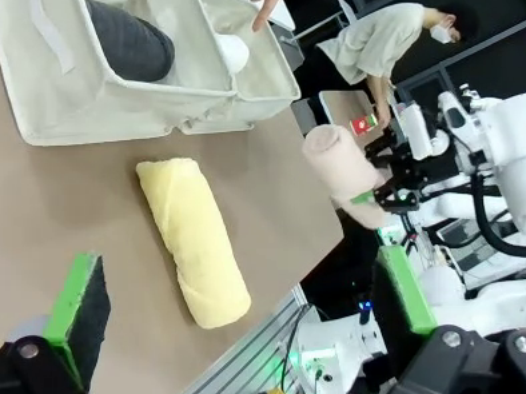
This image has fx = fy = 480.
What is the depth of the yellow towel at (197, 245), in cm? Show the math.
Actual size: about 21.3 cm
Edges: (165, 160), (228, 324)
Apparent size = sqrt((228 - 165)^2 + (324 - 160)^2) = 176 px
Distance = focal length * actual size / apparent size = 480 * 21.3 / 176 = 58.1 cm
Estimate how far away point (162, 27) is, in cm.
70.8
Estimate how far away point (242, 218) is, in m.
0.799
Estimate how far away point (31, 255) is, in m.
0.425
